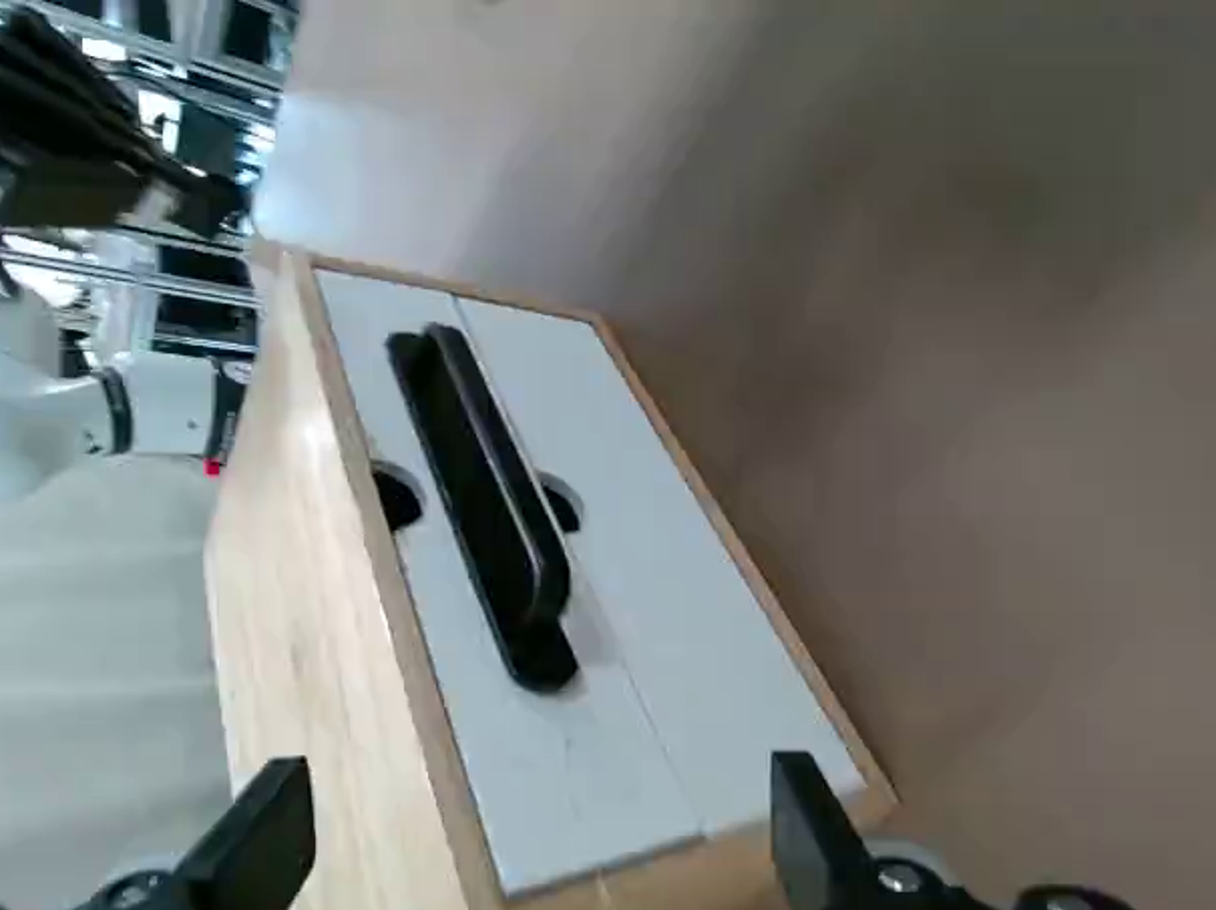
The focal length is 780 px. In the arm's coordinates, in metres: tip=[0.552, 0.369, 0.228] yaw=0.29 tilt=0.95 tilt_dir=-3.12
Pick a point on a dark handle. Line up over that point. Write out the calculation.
Dark handle: pixel (505, 533)
Where the gripper would land: (1056, 661)
Offset right in the image ~ -0.132 m
Offset up in the image ~ 0.050 m
Image right, in the arm's axes = (cos(yaw), sin(yaw)) = (cos(0.29), sin(0.29)) = (0.958, 0.286)
Image up, in the arm's axes = (-sin(yaw), cos(yaw)) = (-0.286, 0.958)
Move = offset right * image right + offset up * image up = -0.132 * (0.958, 0.286) + 0.050 * (-0.286, 0.958) = (-0.141, 0.010) m
New position = tip + move = (0.552, 0.369) + (-0.141, 0.010) = (0.411, 0.379) m
Length of the move = sqrt((-0.141)**2 + 0.010**2) = 0.141 m
Lined up to begin with (within 0.02 m)? 0.141 >= 0.02, so no
